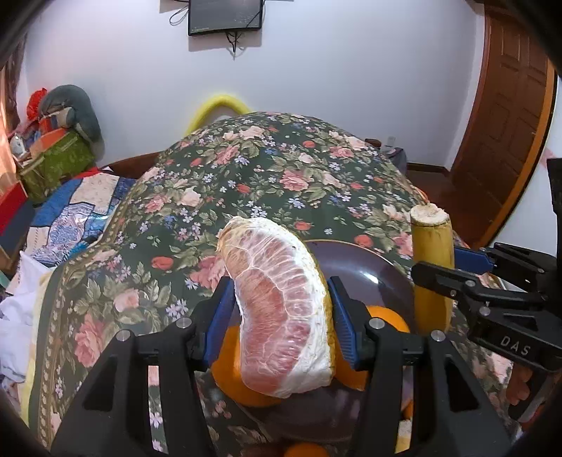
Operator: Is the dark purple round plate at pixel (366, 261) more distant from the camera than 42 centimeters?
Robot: no
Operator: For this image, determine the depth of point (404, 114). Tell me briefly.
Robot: Estimated at 133.9 centimeters.
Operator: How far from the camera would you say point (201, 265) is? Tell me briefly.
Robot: 23.1 centimeters.
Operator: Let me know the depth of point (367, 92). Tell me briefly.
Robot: 120.1 centimeters or so.
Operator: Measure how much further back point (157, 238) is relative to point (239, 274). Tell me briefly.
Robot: Roughly 13.8 centimeters farther from the camera.
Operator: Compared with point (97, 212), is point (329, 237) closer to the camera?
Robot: yes
